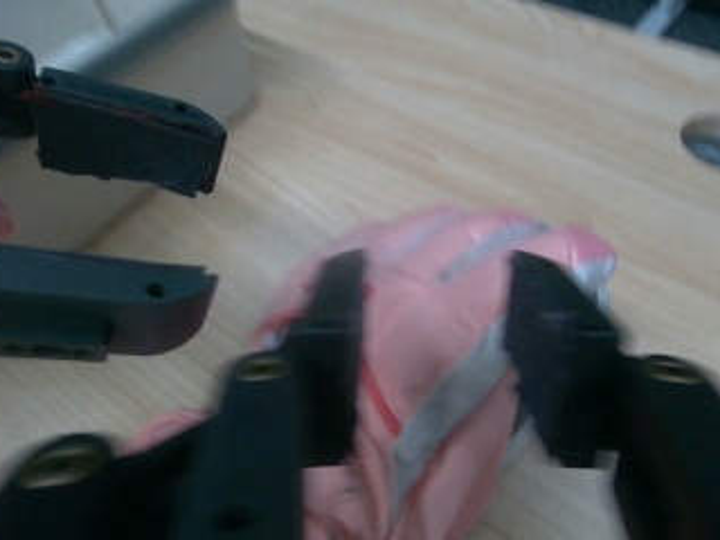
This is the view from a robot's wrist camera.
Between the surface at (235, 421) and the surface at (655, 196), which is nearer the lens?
The surface at (235, 421) is closest.
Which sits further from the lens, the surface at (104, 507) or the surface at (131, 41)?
That's the surface at (131, 41).
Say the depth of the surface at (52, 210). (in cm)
It's roughly 25.2 centimetres from the lens.
